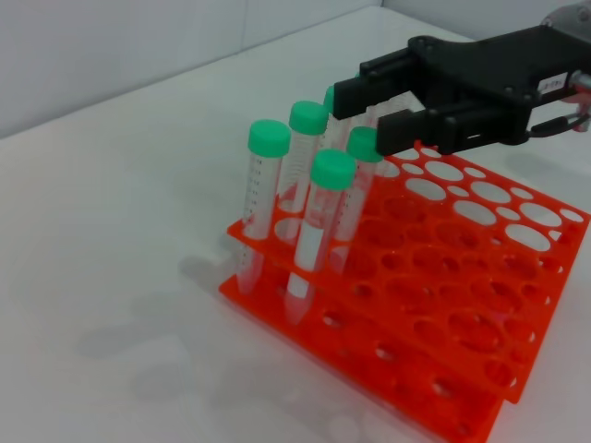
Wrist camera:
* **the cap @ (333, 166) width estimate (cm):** 2.0
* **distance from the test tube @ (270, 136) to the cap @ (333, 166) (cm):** 3.5
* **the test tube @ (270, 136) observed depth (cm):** 27.0
